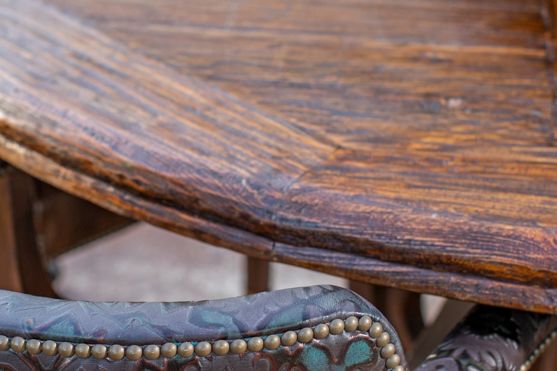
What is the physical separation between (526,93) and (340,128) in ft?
0.58

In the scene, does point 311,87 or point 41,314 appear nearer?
point 41,314

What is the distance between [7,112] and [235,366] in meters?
0.39

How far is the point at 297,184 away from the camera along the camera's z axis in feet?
2.39

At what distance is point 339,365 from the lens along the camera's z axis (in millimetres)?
530

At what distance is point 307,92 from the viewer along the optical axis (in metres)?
0.85

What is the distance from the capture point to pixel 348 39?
948mm

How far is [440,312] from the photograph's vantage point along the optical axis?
3.76 ft

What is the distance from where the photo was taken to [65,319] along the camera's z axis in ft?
1.69

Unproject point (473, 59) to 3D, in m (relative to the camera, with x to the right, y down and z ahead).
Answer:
(0.17, -0.11, 0.92)

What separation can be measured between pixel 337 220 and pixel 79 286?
48.4 inches

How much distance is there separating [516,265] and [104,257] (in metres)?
1.35

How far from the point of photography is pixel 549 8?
3.42 ft

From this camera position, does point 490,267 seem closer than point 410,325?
Yes

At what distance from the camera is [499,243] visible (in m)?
0.69

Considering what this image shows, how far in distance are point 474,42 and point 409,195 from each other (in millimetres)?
289

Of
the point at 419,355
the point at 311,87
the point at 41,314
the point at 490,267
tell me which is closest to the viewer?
the point at 41,314

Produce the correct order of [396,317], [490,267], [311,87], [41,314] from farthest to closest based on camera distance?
1. [396,317]
2. [311,87]
3. [490,267]
4. [41,314]

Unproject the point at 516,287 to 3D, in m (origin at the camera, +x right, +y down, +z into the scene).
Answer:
(0.16, 0.07, 0.69)

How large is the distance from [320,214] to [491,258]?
0.12 meters

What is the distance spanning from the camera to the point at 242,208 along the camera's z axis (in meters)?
0.72

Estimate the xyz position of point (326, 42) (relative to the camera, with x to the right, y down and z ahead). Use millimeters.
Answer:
(44, -132, 941)
